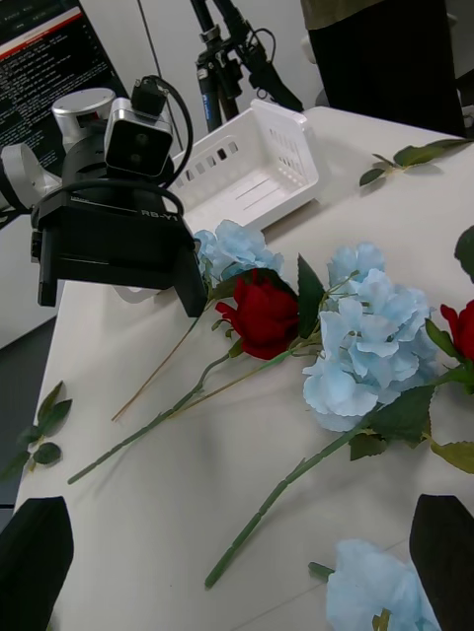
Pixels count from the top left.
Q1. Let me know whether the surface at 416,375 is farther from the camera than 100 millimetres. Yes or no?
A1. yes

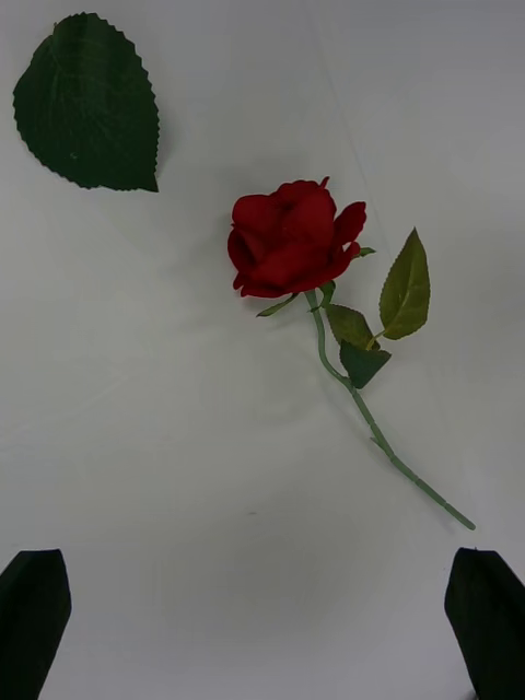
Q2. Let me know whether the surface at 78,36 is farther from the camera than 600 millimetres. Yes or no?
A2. no

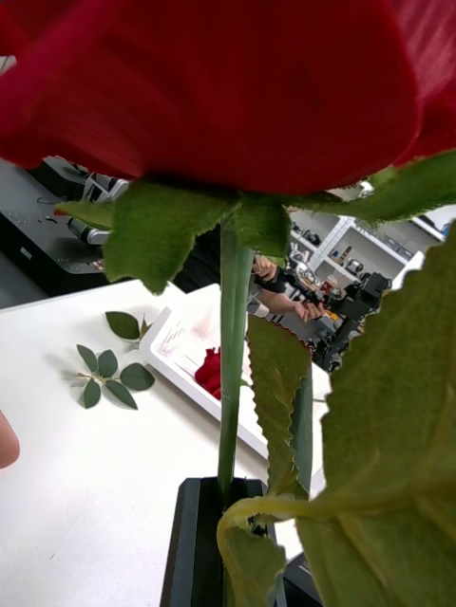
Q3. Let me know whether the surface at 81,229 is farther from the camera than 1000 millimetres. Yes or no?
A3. yes

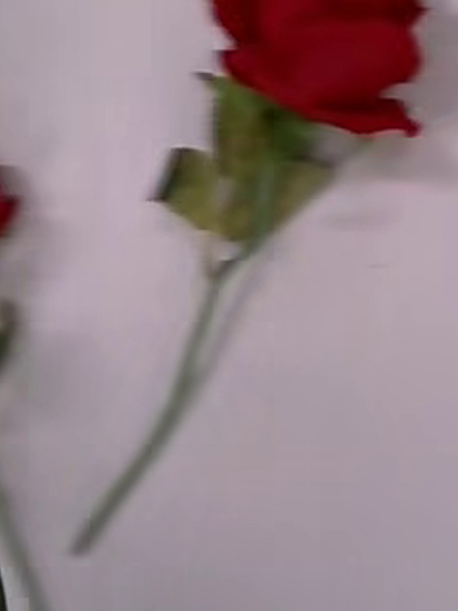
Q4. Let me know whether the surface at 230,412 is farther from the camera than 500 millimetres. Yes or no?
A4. no

